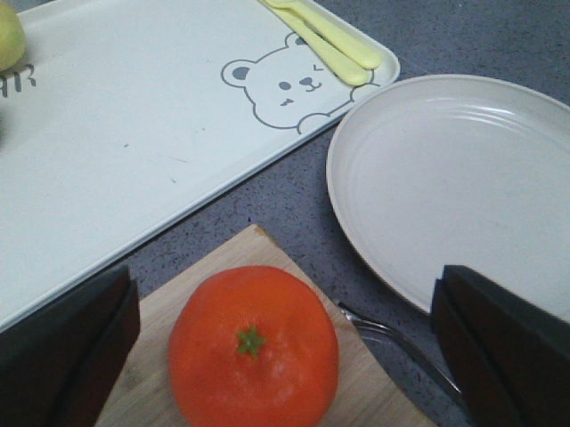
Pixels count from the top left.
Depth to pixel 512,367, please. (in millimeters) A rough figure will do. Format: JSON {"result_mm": 82}
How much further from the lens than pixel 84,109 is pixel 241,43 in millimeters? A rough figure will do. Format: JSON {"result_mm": 56}
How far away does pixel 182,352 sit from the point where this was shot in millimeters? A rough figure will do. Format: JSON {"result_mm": 166}
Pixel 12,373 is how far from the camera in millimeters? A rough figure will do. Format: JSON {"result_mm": 67}
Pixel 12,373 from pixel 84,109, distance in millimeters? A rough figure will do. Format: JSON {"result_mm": 287}
